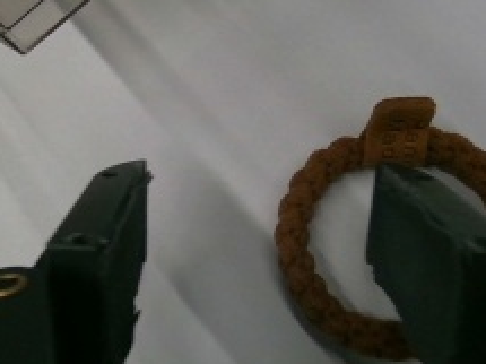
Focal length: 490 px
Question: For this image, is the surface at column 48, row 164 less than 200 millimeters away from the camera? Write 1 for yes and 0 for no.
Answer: 1

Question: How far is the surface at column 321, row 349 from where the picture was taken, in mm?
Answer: approx. 109 millimeters

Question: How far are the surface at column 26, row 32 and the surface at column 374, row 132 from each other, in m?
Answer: approx. 0.077 meters

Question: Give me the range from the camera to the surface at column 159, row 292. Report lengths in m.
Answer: approx. 0.115 meters

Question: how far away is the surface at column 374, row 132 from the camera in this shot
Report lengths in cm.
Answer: approx. 11.3 centimeters

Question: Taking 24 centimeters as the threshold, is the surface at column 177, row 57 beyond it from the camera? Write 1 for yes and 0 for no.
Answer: 0

